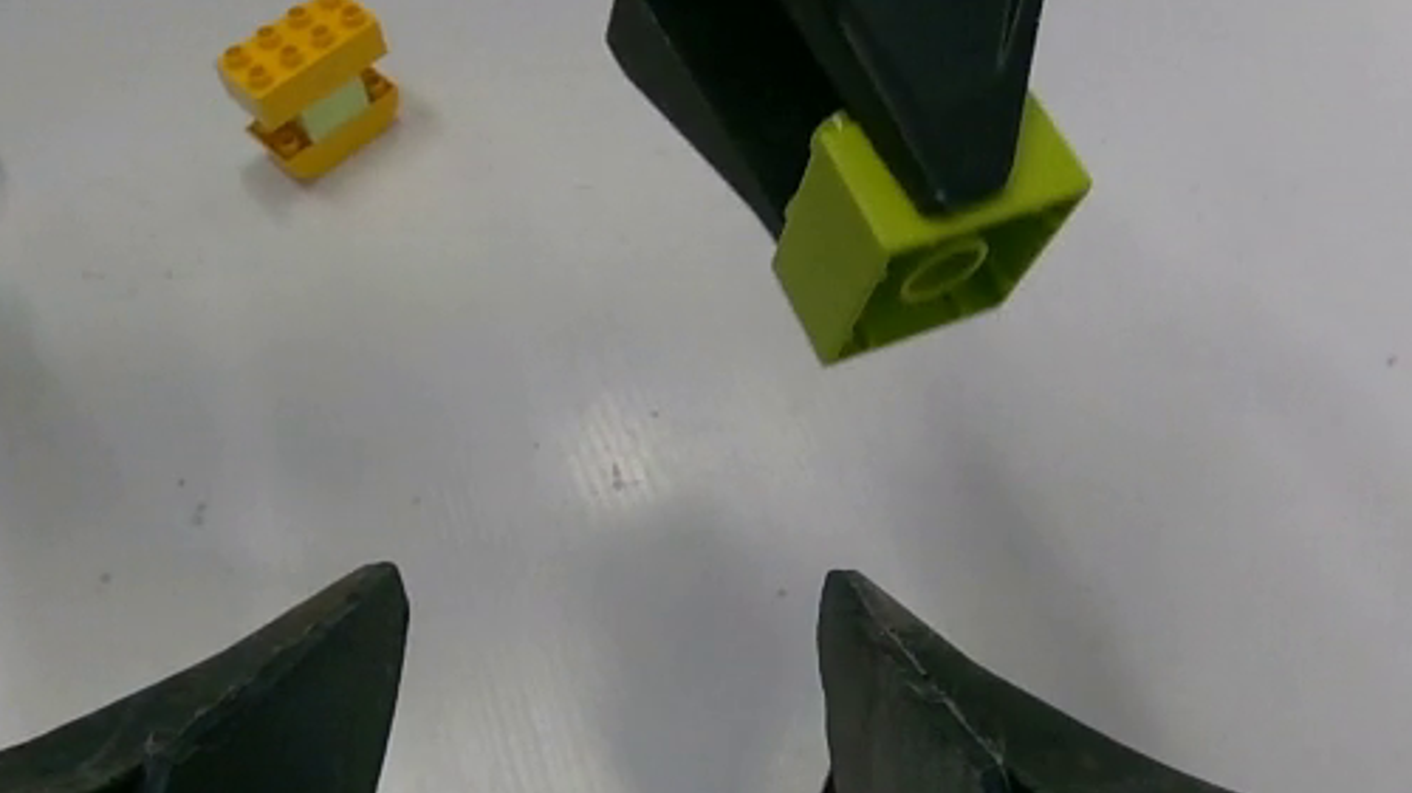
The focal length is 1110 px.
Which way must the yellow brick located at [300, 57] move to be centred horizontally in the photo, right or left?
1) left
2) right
2) right

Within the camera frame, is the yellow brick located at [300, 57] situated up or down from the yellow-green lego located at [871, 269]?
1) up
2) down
1) up

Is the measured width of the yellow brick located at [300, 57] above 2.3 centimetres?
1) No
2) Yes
2) Yes

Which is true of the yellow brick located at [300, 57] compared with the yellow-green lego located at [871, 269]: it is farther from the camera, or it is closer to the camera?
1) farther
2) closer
1) farther

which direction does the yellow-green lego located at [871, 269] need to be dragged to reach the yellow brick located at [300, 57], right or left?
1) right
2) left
2) left

